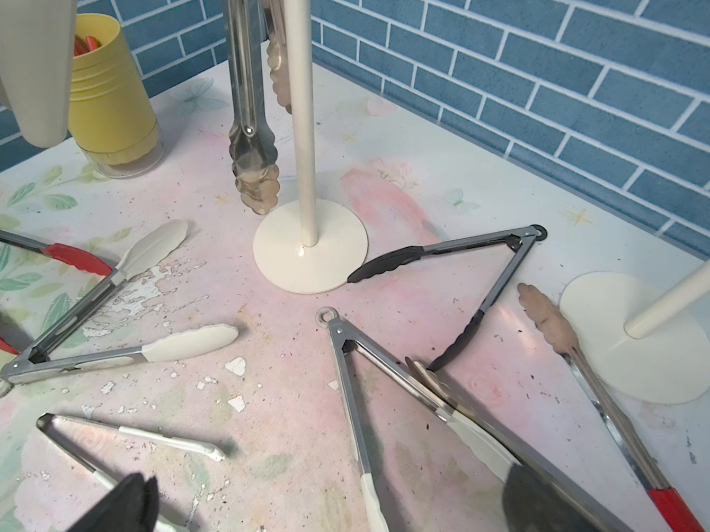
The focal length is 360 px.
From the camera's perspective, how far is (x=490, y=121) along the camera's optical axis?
1.922 ft

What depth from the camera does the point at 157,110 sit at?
59.7 centimetres

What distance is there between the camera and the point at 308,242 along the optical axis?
434 mm

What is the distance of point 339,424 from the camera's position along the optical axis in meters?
0.33

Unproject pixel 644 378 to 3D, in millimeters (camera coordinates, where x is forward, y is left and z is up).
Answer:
(377, -278, -103)

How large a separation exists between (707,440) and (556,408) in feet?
0.42

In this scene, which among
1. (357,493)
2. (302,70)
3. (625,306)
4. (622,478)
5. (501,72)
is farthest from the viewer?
(501,72)

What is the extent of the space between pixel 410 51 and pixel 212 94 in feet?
1.14

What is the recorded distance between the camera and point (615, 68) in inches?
17.79

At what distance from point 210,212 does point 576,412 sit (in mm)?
461

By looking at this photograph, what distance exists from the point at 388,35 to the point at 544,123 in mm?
280

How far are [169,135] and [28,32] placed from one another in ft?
1.49

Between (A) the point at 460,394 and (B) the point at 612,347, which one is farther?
(B) the point at 612,347

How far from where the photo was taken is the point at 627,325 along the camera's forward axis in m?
0.41

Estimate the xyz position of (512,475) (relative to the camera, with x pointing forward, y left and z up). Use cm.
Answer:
(9.4, -3.9, -5.0)

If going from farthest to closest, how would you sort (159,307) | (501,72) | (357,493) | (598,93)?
(501,72), (598,93), (159,307), (357,493)

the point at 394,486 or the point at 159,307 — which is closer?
the point at 394,486

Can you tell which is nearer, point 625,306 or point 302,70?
point 302,70

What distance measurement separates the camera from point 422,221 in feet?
1.58

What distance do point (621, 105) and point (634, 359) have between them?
280 millimetres

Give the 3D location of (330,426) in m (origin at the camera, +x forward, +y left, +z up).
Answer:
(0.327, 0.024, -0.140)

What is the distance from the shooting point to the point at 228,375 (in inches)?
13.57

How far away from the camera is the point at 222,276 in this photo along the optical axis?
1.349 feet
